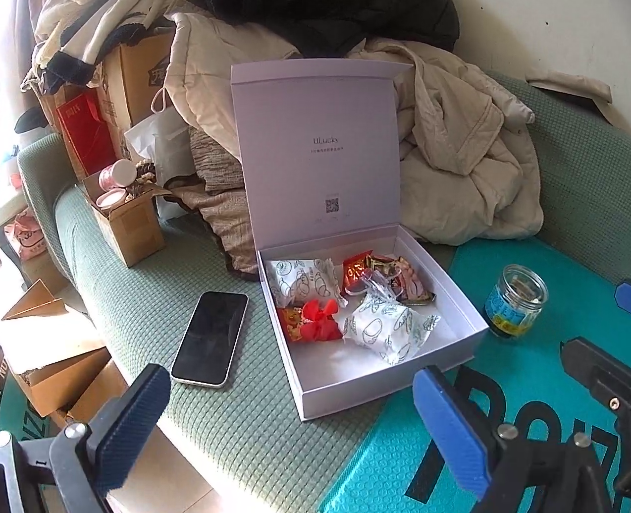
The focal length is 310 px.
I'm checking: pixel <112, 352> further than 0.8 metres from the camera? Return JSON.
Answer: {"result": false}
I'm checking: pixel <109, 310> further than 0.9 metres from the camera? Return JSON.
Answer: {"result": false}
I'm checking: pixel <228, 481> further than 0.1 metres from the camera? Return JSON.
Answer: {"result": true}
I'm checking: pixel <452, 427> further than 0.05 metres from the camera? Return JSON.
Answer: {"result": true}
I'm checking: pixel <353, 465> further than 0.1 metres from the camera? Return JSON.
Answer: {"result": true}
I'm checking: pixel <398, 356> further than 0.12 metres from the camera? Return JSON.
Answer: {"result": true}
